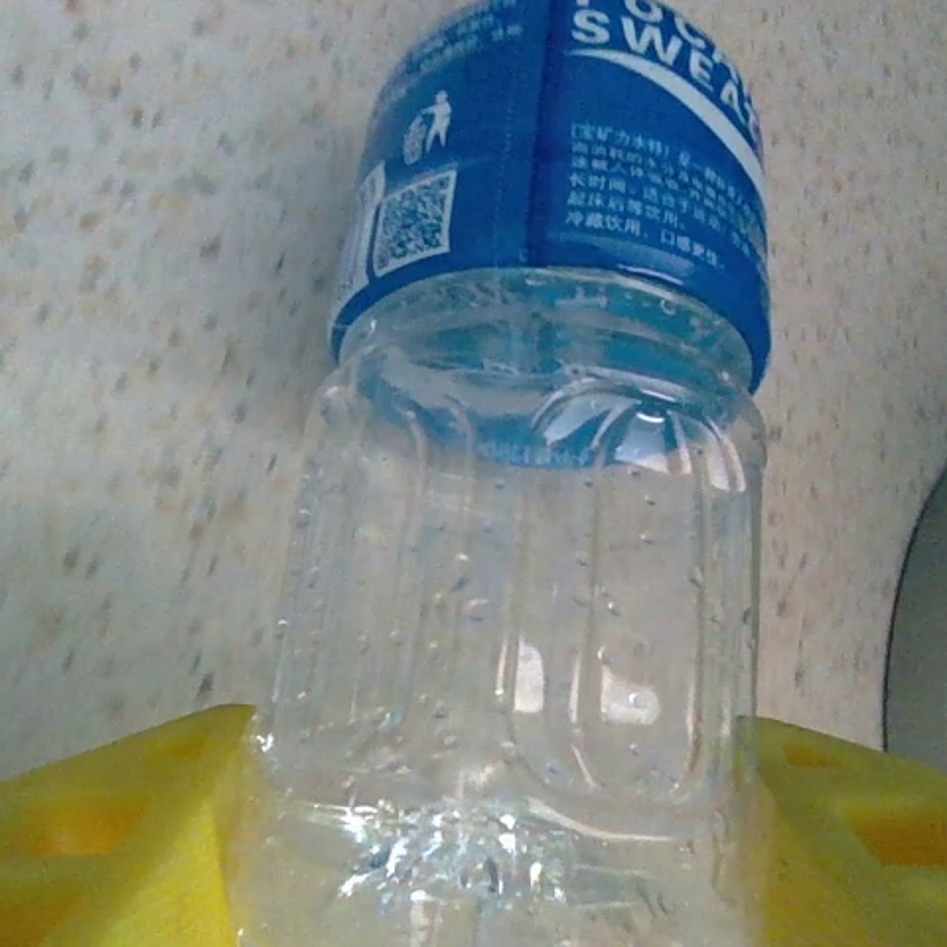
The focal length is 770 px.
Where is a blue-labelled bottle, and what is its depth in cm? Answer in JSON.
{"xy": [515, 646], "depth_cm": 7.4}
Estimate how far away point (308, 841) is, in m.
0.072
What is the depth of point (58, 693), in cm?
11.3
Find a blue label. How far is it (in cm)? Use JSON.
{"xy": [559, 133], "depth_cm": 9.0}
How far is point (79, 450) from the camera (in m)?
0.118
